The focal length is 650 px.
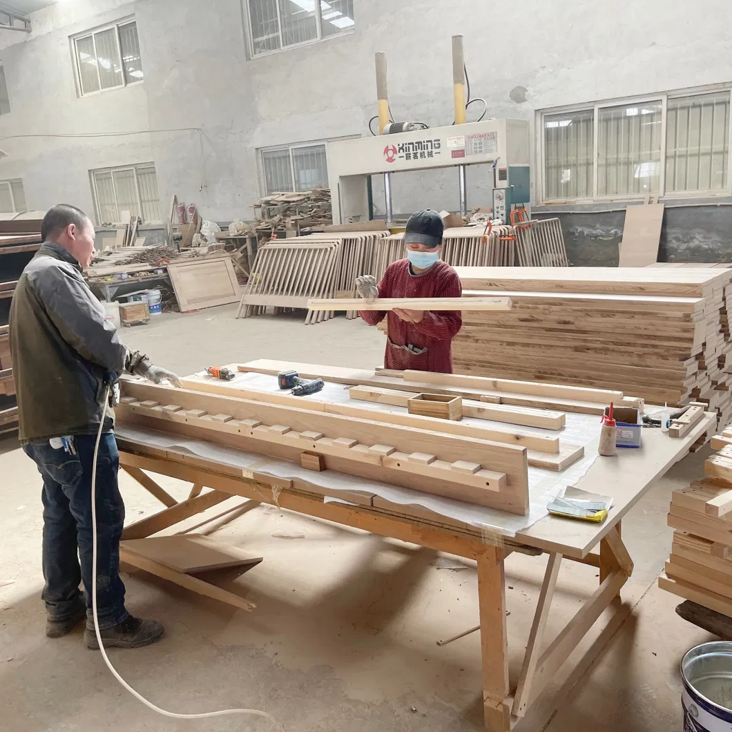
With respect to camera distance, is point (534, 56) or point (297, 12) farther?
point (297, 12)

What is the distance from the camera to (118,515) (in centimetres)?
265

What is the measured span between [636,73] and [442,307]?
22.4 feet

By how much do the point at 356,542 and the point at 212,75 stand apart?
11.9 m

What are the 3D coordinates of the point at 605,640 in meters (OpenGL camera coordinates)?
(0.93, -1.07, -2.54)

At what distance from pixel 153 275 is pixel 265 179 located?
3.15m

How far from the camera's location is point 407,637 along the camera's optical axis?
2.62 m

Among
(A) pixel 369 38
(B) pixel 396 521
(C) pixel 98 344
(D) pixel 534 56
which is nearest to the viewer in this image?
(B) pixel 396 521

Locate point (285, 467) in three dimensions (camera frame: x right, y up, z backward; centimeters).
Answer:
(-29, -36, -232)

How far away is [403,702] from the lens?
7.46 ft

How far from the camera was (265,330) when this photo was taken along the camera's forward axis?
352 inches

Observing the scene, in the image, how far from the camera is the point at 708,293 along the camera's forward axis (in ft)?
12.6

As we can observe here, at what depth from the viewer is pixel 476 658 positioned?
2479 millimetres

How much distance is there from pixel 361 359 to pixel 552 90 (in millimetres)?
4789

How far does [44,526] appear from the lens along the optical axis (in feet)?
8.98

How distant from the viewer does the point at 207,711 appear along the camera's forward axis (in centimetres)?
229

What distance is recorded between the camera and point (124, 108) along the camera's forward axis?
14.5 meters

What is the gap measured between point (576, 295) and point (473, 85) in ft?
21.2

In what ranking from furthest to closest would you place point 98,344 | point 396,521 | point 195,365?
1. point 195,365
2. point 98,344
3. point 396,521

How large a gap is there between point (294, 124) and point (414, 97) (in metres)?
2.64

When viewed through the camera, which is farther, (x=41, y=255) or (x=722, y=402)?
(x=722, y=402)

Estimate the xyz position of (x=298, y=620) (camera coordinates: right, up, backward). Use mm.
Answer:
(-286, -1082, -2773)
